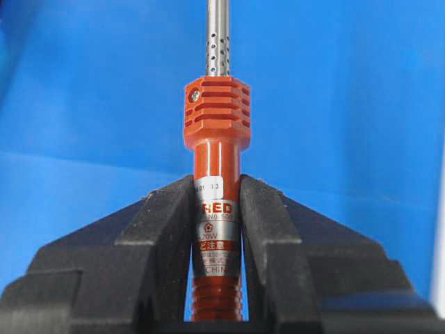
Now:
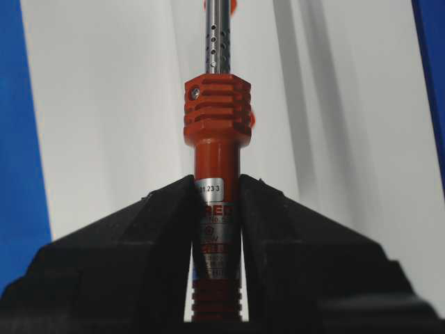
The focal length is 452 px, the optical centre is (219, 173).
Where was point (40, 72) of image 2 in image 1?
out of view
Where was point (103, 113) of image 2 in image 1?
out of view
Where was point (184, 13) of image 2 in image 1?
out of view
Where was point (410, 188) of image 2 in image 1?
out of view
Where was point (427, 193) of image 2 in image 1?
out of view
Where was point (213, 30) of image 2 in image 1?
moved
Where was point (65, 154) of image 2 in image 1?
out of view
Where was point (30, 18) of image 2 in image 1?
out of view
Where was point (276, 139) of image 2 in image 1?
out of view
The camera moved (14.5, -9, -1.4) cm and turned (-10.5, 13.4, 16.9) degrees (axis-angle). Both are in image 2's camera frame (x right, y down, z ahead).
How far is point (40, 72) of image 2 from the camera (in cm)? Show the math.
In image 1: out of view, so can't triangulate
Estimated depth ≈ 26.1 cm
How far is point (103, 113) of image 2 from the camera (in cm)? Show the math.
In image 1: out of view, so can't triangulate
Estimated depth ≈ 25.9 cm
